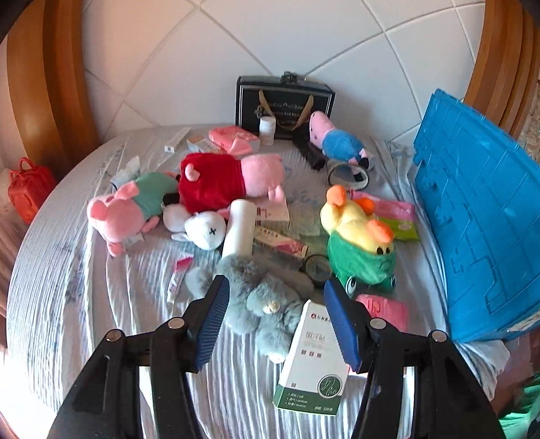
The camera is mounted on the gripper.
[request] Can you tell how far the point at (434,160) is from the camera? (in mm) No need to be exact.
[reply] 393 mm
[request] white quilted headboard visible? (yes/no)
[reply] yes
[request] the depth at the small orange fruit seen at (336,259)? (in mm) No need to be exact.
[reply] I can't answer that: there isn't a small orange fruit in the photo.
[request] is the grey plush seen at (265,301) further away than 500 mm from cam
(yes/no)
[reply] no
